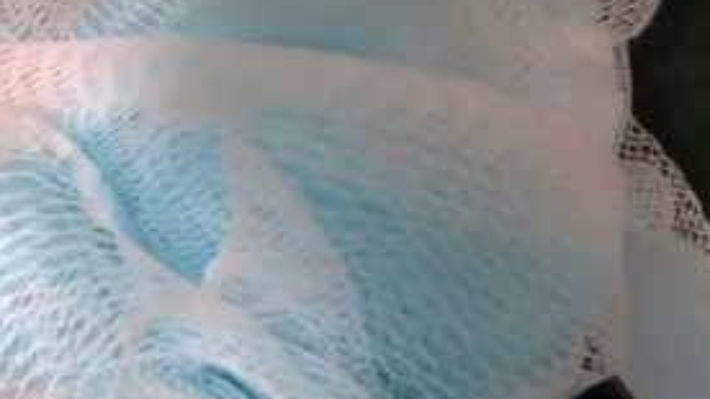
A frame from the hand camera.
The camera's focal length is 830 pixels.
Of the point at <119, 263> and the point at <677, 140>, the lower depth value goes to the point at <119, 263>.
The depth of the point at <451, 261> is 78mm.
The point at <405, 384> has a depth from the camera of 77mm.
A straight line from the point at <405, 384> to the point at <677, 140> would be 78mm long.
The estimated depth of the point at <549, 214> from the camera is 80mm.
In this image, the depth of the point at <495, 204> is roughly 79mm.
